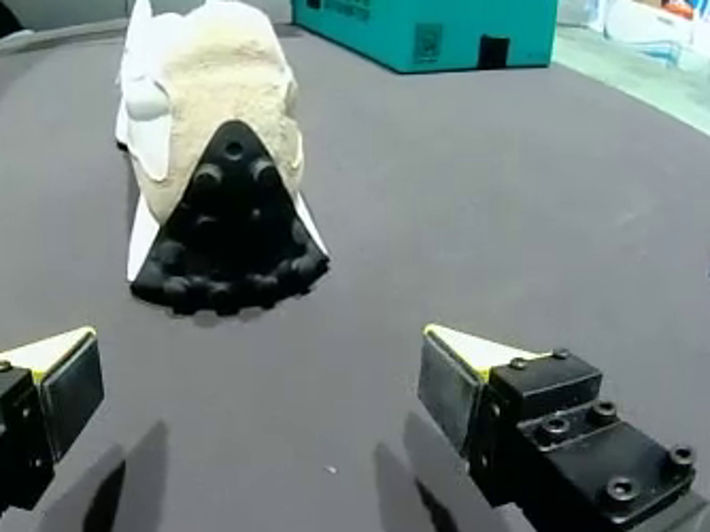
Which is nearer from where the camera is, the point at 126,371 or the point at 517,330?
the point at 126,371

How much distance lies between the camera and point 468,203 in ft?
0.913

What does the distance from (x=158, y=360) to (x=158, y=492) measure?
5.8 centimetres

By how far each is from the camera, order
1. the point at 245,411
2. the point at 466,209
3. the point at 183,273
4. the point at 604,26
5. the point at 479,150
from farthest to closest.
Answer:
the point at 604,26
the point at 479,150
the point at 466,209
the point at 183,273
the point at 245,411

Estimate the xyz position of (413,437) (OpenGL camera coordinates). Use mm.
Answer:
(23, -61, -153)

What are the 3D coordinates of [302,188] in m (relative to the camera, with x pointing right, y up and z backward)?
(-0.032, 0.048, -0.277)

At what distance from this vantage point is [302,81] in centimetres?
44.8

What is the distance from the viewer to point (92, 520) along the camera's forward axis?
0.358ft

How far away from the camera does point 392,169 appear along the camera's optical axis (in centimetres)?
30.6

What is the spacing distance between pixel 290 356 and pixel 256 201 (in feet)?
0.207

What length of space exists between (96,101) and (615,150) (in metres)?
0.515

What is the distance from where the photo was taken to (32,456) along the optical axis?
0.068 m

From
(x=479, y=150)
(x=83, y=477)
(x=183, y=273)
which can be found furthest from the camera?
(x=479, y=150)

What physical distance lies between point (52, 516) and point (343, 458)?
9.8cm

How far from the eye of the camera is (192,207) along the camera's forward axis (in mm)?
156

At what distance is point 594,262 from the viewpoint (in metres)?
0.238

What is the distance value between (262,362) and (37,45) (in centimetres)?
79.8

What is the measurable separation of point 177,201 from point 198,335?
0.186 ft

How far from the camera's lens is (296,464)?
0.140 m

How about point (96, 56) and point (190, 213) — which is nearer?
point (190, 213)

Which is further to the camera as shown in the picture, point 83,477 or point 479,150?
point 479,150

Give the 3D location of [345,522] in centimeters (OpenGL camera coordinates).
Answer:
(0.1, -8.1, -12.6)

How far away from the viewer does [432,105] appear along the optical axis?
1.367ft
